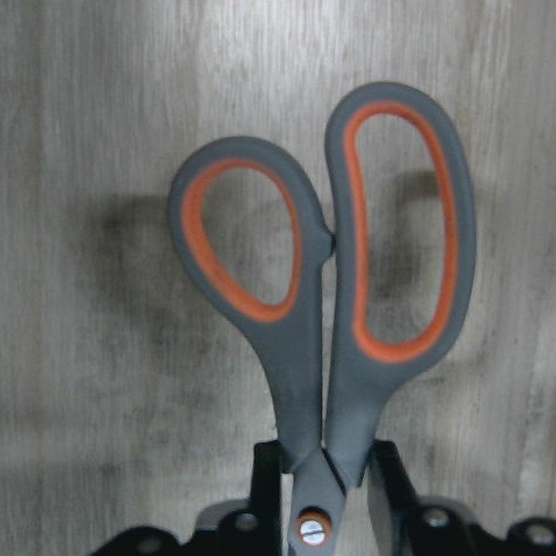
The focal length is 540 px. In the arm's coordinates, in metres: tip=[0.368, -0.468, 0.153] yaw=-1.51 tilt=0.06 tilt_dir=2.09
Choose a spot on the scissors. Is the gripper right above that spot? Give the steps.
Scissors: at (370, 367)
Going straight down, the gripper lands at: (323, 473)
Offset right in the picture ≈ 0.012 m
Offset up in the picture ≈ 0.039 m
Picture right, in the arm's axes = (cos(yaw), sin(yaw)) = (cos(-1.51), sin(-1.51)) = (0.061, -0.998)
Picture up, in the arm's axes = (-sin(yaw), cos(yaw)) = (0.998, 0.061)
Move = offset right × picture right + offset up × picture up = 0.012 × (0.061, -0.998) + 0.039 × (0.998, 0.061) = (0.040, -0.010) m
Target = tip + move = (0.368, -0.468) + (0.040, -0.010) = (0.408, -0.478) m
Distance to move = √(0.040² + (-0.010)²) = 0.041 m
Lined up (within 0.02 m)? 0.041 ≥ 0.02, so no
